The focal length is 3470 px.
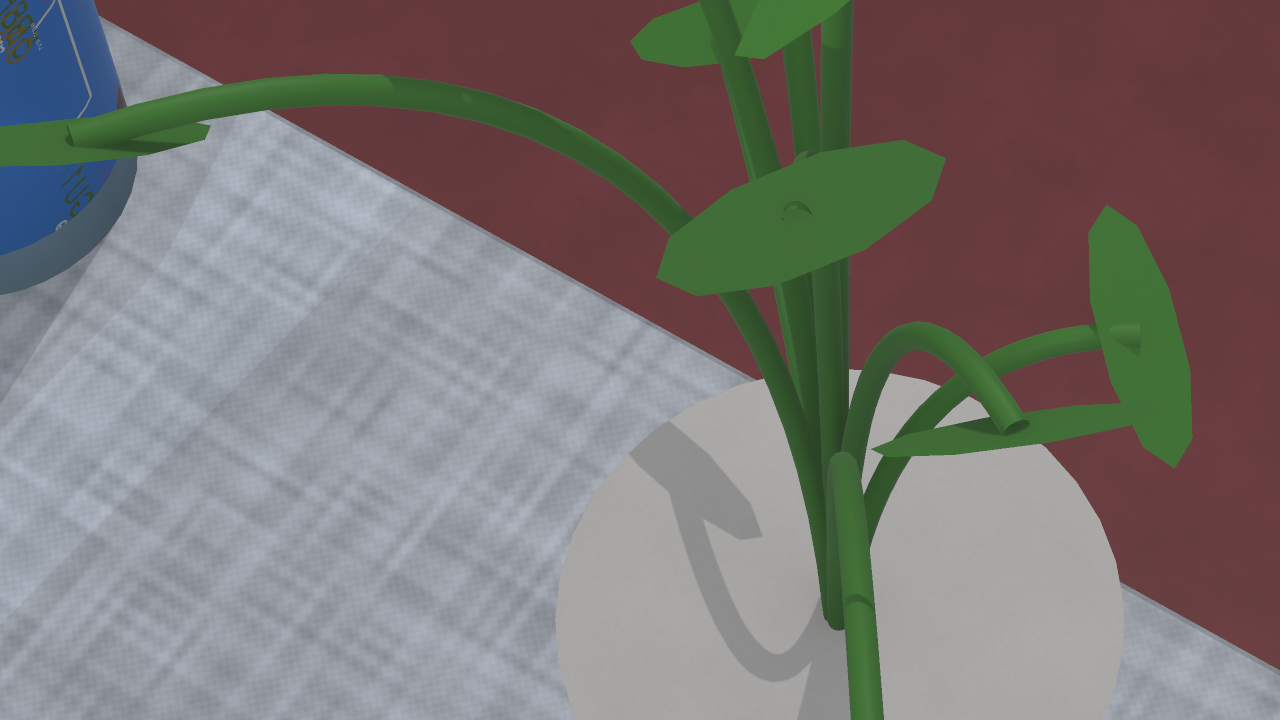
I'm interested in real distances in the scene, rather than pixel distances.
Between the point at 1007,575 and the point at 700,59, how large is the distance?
105mm

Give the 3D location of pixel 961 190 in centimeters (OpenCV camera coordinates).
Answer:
(17.1, -9.0, 184.9)

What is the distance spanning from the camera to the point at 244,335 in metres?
0.748

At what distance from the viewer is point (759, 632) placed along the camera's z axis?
1.984 feet

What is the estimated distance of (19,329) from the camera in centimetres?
75.2

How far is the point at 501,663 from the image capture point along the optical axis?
0.704m

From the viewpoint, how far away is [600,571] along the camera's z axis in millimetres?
613

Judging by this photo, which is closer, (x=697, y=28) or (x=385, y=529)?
(x=697, y=28)

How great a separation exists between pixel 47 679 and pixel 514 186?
1.171m

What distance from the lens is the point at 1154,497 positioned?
1.747 m

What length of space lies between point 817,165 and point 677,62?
177mm

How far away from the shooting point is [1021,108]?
1874 millimetres

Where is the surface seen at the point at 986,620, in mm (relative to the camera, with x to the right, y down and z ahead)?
(60, 45, 603)

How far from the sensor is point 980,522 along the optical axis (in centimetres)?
61.3

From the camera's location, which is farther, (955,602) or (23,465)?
(23,465)

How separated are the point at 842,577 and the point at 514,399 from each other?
302mm

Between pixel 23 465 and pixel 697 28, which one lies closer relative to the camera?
pixel 697 28

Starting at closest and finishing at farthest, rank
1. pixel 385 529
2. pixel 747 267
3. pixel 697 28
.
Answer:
1. pixel 747 267
2. pixel 697 28
3. pixel 385 529

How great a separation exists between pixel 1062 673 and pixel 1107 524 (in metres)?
1.155

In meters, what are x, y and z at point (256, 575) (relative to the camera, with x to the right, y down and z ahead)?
(-0.079, 0.045, 0.717)

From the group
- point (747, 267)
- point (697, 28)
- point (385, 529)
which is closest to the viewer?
point (747, 267)

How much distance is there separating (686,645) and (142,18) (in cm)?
138.6

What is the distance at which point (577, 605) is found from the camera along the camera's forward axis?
0.609 m
